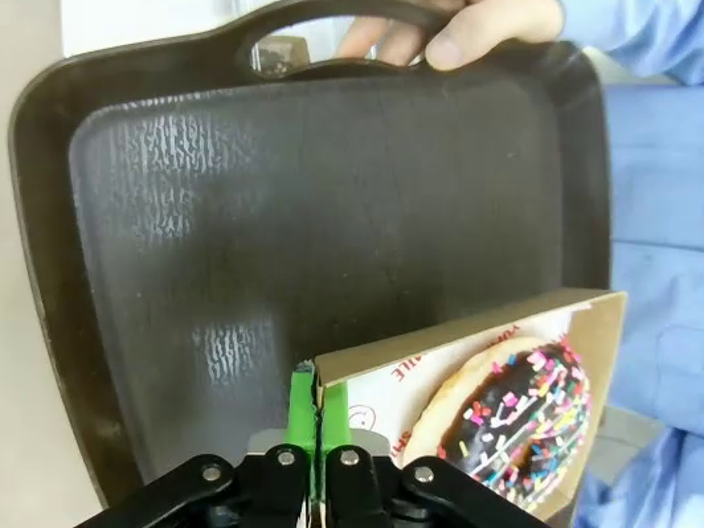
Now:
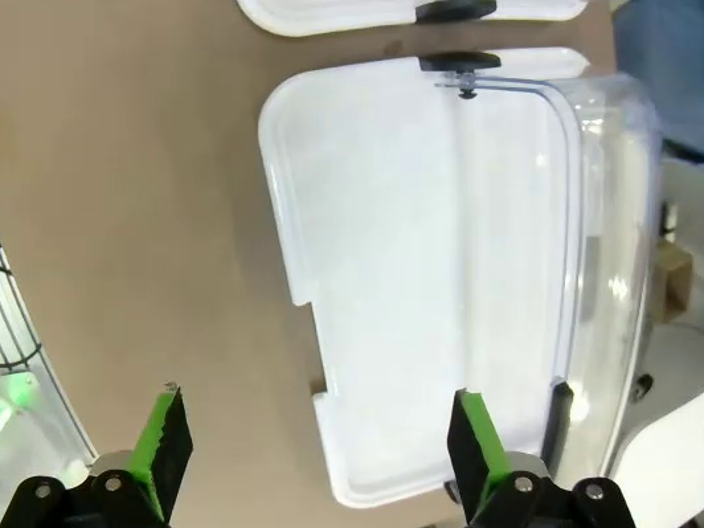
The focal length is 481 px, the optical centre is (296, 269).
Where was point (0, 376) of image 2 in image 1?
out of view
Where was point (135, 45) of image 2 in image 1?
[3, 288]
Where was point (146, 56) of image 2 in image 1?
[11, 297]
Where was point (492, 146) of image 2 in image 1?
hidden
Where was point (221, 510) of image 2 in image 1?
out of view
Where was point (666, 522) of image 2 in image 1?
out of view
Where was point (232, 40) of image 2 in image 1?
hidden
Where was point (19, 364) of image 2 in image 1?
out of view
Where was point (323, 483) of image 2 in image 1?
out of view
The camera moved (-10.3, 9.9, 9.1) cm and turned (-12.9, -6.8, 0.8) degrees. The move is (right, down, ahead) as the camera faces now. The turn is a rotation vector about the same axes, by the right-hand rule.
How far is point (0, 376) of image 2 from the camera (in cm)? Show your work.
In image 1: out of view, so can't triangulate
Depth by eye ~ 56.4 cm
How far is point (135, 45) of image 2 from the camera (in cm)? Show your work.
In image 1: (3, 288)
Lens distortion: too large to triangulate
Depth by eye ~ 32.1 cm
